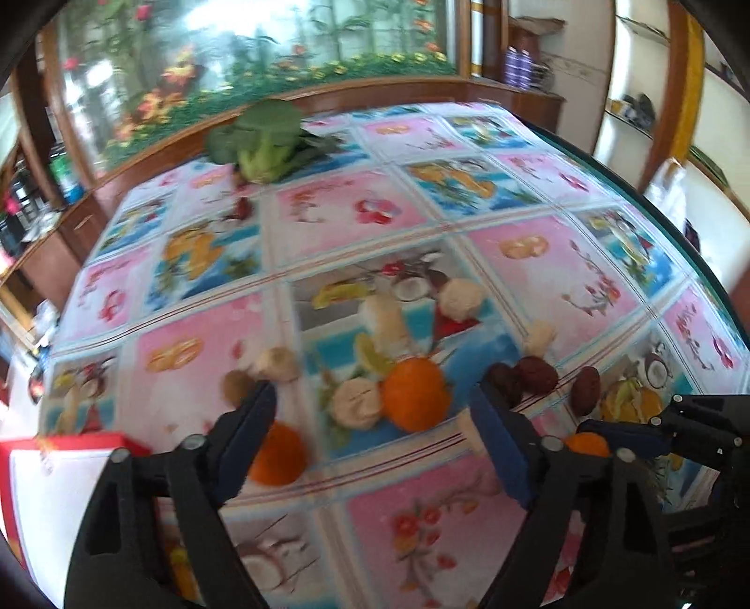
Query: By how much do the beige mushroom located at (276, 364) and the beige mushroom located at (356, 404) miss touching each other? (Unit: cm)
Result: 3 centimetres.
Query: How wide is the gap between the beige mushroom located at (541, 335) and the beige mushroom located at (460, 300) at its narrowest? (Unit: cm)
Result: 3 centimetres.
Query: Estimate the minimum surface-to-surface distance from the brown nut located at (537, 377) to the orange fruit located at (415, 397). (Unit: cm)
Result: 4 centimetres.
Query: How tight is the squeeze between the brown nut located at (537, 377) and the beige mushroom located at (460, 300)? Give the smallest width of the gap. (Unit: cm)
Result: 4 centimetres.
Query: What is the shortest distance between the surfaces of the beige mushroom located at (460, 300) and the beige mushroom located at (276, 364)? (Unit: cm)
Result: 9 centimetres.
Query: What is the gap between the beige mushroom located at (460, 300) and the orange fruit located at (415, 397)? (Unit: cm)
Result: 5 centimetres.
